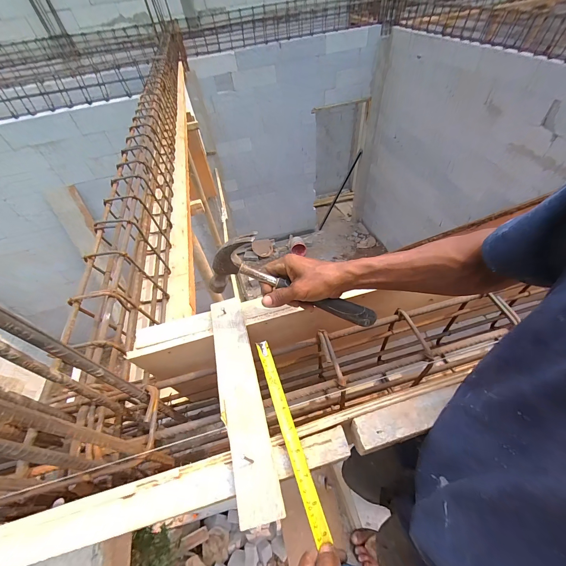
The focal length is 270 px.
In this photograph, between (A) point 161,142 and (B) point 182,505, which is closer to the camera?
(B) point 182,505

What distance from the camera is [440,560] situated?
251mm

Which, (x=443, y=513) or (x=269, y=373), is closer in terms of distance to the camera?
(x=443, y=513)

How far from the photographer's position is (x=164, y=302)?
0.819 metres

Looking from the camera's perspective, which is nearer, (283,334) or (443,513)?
(443,513)

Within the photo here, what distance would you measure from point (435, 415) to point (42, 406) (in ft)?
1.773

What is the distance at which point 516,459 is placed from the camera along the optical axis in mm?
236

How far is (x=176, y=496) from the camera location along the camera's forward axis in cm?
30.6

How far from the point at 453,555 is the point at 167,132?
73.82 inches

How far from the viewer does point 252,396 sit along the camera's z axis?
14.38 inches

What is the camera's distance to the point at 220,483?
0.312 metres

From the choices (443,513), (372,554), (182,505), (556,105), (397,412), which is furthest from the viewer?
(556,105)

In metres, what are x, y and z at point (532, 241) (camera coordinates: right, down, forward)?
(0.245, -0.041, 0.261)

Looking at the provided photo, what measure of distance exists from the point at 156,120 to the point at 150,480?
1.648 m

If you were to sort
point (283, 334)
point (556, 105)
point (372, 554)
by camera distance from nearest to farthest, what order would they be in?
point (283, 334) → point (372, 554) → point (556, 105)

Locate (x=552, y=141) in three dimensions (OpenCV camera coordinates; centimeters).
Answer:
(189.2, -99.0, 186.2)

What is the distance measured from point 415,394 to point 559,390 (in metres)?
0.176

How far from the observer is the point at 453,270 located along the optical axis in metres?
0.337

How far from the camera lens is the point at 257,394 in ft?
1.209

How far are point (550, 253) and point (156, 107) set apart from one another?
1821 millimetres

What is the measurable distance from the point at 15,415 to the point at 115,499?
177 mm

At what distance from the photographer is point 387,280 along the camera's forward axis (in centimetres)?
35.9

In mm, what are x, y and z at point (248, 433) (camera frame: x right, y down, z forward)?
(-44, 188, 332)
